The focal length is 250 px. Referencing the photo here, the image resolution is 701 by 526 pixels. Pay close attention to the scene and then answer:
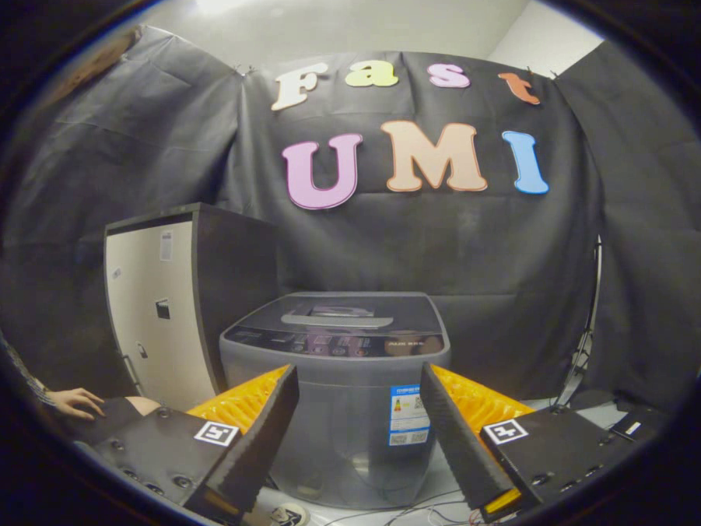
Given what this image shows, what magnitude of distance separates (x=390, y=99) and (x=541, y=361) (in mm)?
1242

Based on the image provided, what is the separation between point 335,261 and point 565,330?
2.907 feet

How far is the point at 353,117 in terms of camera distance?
77.4cm

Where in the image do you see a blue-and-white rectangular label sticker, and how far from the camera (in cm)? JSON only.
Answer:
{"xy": [408, 415], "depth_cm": 28.9}

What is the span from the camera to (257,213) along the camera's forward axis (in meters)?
0.834

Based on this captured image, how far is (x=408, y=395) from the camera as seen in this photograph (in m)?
0.289

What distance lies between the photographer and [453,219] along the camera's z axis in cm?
72.4

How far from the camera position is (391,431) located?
0.955 ft

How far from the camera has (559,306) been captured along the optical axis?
2.163 ft

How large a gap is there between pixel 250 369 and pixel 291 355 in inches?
3.30

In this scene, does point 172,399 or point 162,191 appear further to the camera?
point 162,191

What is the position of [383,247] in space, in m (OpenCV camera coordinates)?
(0.098, -0.055, 0.760)

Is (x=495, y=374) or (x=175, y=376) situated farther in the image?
(x=495, y=374)

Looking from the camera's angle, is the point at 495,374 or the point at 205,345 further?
the point at 495,374

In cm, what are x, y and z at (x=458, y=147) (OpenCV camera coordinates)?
(35.3, -44.5, 71.2)

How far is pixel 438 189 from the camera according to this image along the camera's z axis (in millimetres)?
730

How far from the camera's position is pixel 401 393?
0.289 metres

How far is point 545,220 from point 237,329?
0.939 metres
